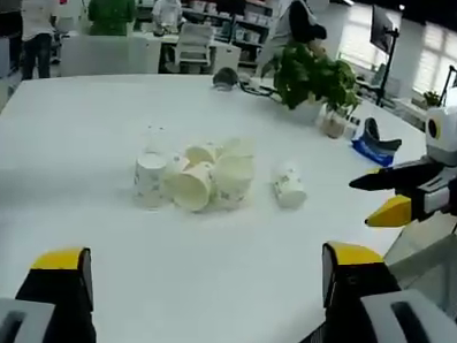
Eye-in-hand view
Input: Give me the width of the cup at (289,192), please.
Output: That'd be about 6.1 centimetres.
